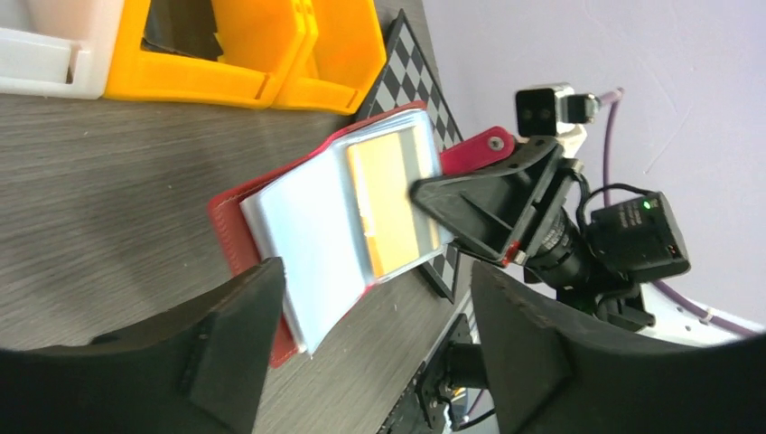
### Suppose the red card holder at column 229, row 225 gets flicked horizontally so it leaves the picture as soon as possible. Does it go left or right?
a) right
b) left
b) left

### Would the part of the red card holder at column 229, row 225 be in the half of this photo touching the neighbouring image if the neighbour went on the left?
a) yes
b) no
a) yes

